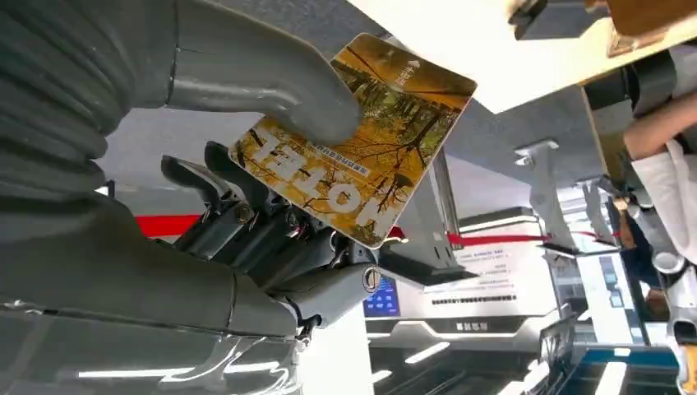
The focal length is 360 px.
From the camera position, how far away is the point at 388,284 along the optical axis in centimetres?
834.3

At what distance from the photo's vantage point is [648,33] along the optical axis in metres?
0.161

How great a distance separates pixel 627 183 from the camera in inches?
62.09
